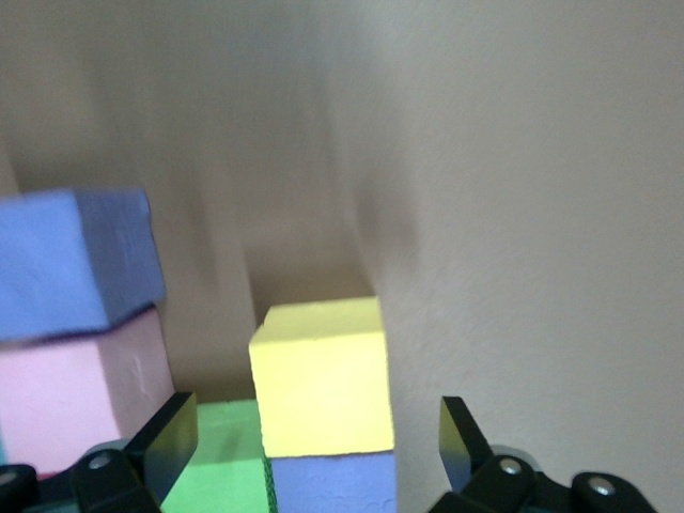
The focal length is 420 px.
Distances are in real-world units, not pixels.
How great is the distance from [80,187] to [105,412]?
0.125m

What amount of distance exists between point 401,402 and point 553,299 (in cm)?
10.7

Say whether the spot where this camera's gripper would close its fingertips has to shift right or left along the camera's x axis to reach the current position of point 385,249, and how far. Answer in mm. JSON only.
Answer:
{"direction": "right", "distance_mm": 33}

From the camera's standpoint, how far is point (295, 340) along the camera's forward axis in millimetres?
173

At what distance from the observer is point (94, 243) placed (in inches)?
7.27

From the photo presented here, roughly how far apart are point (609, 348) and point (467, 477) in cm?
17.4

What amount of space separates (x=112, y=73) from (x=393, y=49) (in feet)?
0.494

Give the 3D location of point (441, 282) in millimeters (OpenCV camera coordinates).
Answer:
(55, 12, 236)

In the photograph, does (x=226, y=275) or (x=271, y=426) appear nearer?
(x=271, y=426)

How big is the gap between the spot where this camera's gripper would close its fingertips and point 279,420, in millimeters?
24

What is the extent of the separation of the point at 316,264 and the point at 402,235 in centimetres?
5.1

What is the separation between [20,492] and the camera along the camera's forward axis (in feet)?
0.307

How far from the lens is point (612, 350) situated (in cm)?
24.0

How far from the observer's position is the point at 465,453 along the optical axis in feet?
0.388

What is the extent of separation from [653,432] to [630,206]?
13.9cm

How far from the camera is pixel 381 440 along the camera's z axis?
180mm

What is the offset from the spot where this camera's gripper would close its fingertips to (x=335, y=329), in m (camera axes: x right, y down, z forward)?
(0.006, -0.032, 0.018)

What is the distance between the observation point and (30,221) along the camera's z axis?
0.176m

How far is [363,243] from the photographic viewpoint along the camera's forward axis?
23.3 cm

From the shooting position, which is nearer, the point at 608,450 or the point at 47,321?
the point at 47,321

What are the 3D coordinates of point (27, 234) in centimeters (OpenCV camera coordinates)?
(-13.7, -1.1, 17.7)

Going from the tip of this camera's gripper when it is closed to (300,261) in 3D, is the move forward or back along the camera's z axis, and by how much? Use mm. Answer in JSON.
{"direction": "forward", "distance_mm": 71}

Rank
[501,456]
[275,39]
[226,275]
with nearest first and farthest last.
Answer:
1. [501,456]
2. [275,39]
3. [226,275]

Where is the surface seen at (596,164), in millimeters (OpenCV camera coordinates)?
(136, -52, 222)

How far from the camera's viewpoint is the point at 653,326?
0.778 feet

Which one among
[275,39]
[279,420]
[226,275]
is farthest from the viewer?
[226,275]
